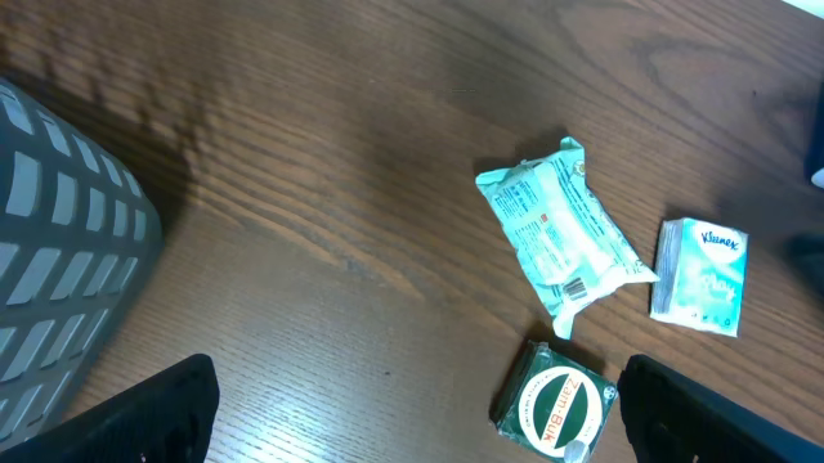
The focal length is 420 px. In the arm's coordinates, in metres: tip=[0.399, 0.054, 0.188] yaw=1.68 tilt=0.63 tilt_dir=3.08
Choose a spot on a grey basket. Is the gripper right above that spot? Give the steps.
Grey basket: at (81, 238)
Where the gripper would land: (379, 327)
Offset right in the picture ≈ -0.134 m
Offset up in the picture ≈ 0.044 m
Picture right, in the arm's axes = (cos(yaw), sin(yaw)) = (cos(1.68), sin(1.68)) = (-0.109, 0.994)
Picture up, in the arm's axes = (-sin(yaw), cos(yaw)) = (-0.994, -0.109)
Move = offset right × picture right + offset up × picture up = -0.134 × (-0.109, 0.994) + 0.044 × (-0.994, -0.109) = (-0.029, -0.138) m
New position = tip + move = (0.399, 0.054) + (-0.029, -0.138) = (0.370, -0.084) m
Length of the move = √((-0.029)² + (-0.138)²) = 0.141 m
Lined up (within 0.02 m)? 0.141 ≥ 0.02, so no
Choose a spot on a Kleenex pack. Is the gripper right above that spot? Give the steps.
Kleenex pack: at (702, 248)
Where the gripper would land: (379, 327)
Offset right in the picture ≈ 0.220 m
Offset up in the picture ≈ 0.054 m
Picture right, in the arm's axes = (cos(yaw), sin(yaw)) = (cos(1.68), sin(1.68)) = (-0.109, 0.994)
Picture up, in the arm's axes = (-sin(yaw), cos(yaw)) = (-0.994, -0.109)
Move = offset right × picture right + offset up × picture up = 0.220 × (-0.109, 0.994) + 0.054 × (-0.994, -0.109) = (-0.078, 0.213) m
New position = tip + move = (0.399, 0.054) + (-0.078, 0.213) = (0.321, 0.267) m
Length of the move = √((-0.078)² + 0.213²) = 0.227 m
Lined up (within 0.02 m)? 0.227 ≥ 0.02, so no
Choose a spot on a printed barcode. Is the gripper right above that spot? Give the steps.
Printed barcode: at (573, 288)
Where the gripper would land: (379, 327)
Offset right in the picture ≈ 0.125 m
Offset up in the picture ≈ 0.027 m
Picture right, in the arm's axes = (cos(yaw), sin(yaw)) = (cos(1.68), sin(1.68)) = (-0.109, 0.994)
Picture up, in the arm's axes = (-sin(yaw), cos(yaw)) = (-0.994, -0.109)
Move = offset right × picture right + offset up × picture up = 0.125 × (-0.109, 0.994) + 0.027 × (-0.994, -0.109) = (-0.040, 0.121) m
New position = tip + move = (0.399, 0.054) + (-0.040, 0.121) = (0.359, 0.175) m
Length of the move = √((-0.040)² + 0.121²) = 0.127 m
Lined up (within 0.02 m)? 0.127 ≥ 0.02, so no
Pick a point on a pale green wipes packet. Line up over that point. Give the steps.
Pale green wipes packet: at (580, 261)
Where the gripper would land: (379, 327)
Offset right in the picture ≈ 0.127 m
Offset up in the picture ≈ 0.043 m
Picture right, in the arm's axes = (cos(yaw), sin(yaw)) = (cos(1.68), sin(1.68)) = (-0.109, 0.994)
Picture up, in the arm's axes = (-sin(yaw), cos(yaw)) = (-0.994, -0.109)
Move = offset right × picture right + offset up × picture up = 0.127 × (-0.109, 0.994) + 0.043 × (-0.994, -0.109) = (-0.057, 0.122) m
New position = tip + move = (0.399, 0.054) + (-0.057, 0.122) = (0.342, 0.176) m
Length of the move = √((-0.057)² + 0.122²) = 0.135 m
Lined up already (within 0.02 m)? 0.135 ≥ 0.02, so no
